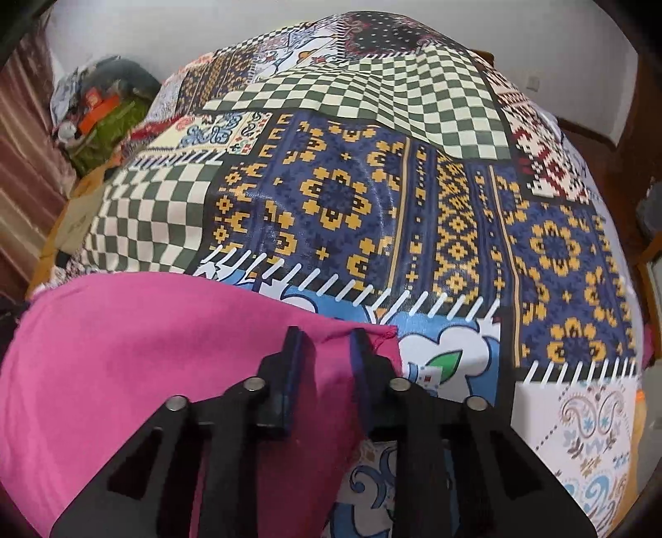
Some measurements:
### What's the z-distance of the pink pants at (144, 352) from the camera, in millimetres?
96

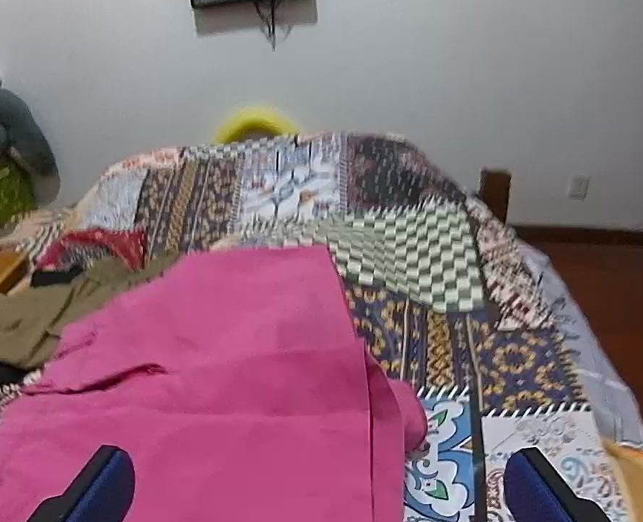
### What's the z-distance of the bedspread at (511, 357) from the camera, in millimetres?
398

